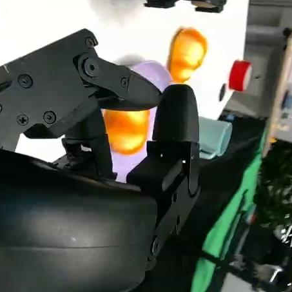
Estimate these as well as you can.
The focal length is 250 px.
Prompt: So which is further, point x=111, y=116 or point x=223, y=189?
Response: The more distant is point x=223, y=189.

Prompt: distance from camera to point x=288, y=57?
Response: It's about 1.884 m away.

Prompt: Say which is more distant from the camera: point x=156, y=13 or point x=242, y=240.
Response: Point x=242, y=240 is deeper.

